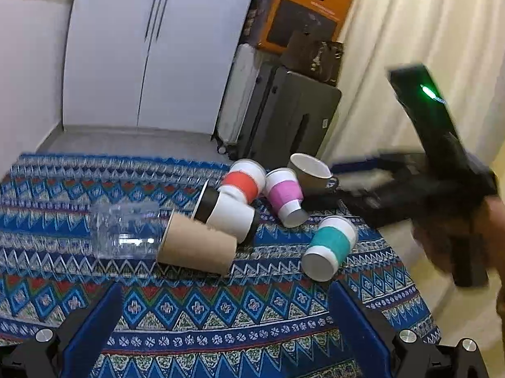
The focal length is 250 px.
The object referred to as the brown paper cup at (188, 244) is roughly 9 cm long.
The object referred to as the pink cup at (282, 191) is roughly 11 cm long.
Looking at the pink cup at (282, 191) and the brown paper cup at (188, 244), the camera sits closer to the brown paper cup.
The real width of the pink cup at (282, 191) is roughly 6 cm.
